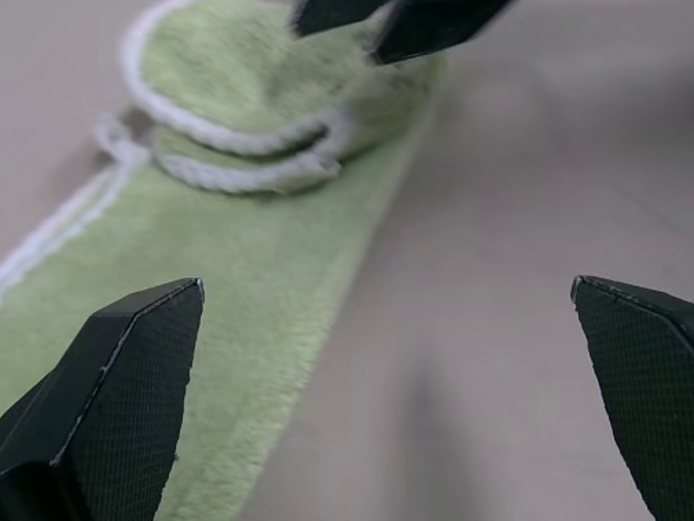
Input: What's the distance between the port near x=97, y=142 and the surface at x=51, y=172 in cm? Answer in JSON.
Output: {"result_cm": null}
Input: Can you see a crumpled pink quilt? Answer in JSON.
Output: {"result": false}
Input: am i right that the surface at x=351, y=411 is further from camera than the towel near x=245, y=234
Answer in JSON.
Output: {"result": false}
